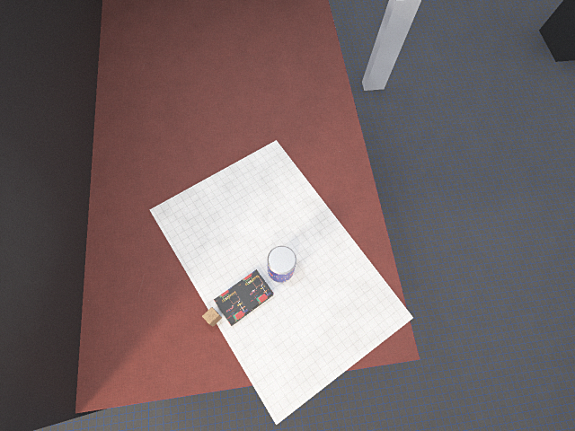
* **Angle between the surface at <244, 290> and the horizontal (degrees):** 0 degrees
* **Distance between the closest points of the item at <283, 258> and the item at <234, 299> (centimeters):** 2 cm
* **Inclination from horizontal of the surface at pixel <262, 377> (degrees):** 0 degrees
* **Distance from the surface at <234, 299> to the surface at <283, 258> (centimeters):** 17 cm
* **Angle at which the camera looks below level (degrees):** 68 degrees
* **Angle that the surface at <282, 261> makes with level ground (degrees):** 0 degrees
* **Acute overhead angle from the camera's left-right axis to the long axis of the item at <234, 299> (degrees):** 37 degrees
